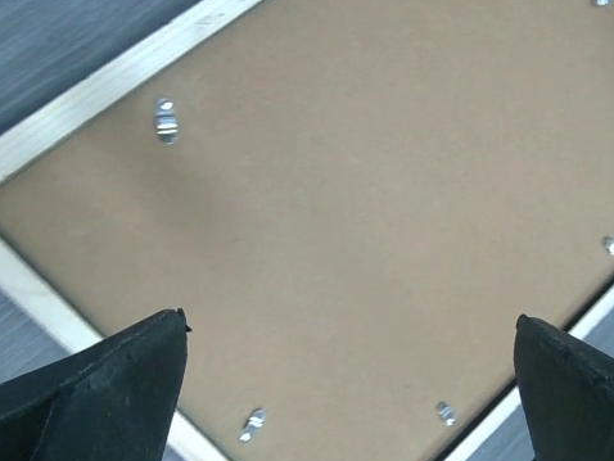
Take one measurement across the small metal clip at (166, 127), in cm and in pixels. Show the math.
Real size ≈ 2.4 cm
Edges: (166, 98), (166, 144)
Size in the image = 144 - 98 = 46 px
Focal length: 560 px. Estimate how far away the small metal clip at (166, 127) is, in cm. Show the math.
Depth = focal length · real size / size in the image = 560 · 2.4 / 46 = 29.2 cm
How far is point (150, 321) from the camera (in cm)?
13.0
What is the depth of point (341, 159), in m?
0.331
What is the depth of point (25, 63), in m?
0.259
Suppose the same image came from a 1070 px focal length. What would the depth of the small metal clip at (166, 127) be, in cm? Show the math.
Depth = focal length · real size / size in the image = 1070 · 2.4 / 46 = 55.8 cm
